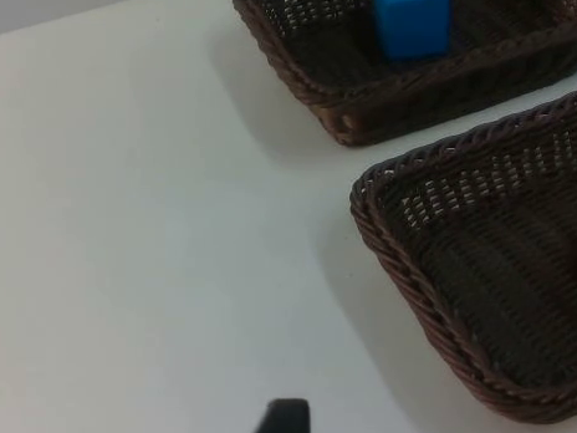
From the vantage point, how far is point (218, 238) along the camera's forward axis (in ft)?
1.74

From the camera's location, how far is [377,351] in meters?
0.46

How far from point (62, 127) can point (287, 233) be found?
220mm

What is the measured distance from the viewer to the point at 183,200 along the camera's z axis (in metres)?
0.56

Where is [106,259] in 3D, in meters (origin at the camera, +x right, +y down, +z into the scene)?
(-0.124, 0.029, 0.528)

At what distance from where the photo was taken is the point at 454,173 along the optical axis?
0.49 meters

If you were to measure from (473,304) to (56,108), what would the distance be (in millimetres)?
380

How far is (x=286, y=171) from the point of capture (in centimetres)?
57.1

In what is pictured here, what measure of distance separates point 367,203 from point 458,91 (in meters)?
0.15

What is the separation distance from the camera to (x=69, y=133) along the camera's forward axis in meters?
0.62

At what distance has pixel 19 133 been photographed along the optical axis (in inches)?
24.60

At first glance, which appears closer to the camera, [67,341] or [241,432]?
[241,432]

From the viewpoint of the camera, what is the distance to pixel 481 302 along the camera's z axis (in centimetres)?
46.1

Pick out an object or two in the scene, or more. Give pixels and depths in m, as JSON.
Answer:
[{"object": "blue cube", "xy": [409, 10], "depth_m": 0.586}]

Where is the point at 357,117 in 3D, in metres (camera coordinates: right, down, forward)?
(0.049, -0.070, 0.540)

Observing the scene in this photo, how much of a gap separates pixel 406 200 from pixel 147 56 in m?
0.31

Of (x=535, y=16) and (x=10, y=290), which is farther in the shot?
(x=535, y=16)
